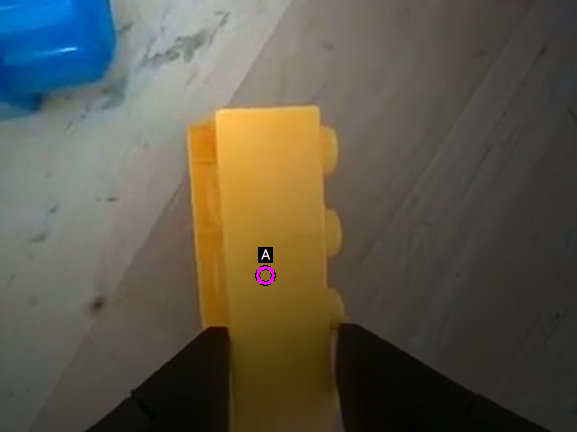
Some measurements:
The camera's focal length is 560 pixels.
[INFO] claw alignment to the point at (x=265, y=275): Left by 0.1 in; up by 0.6 in
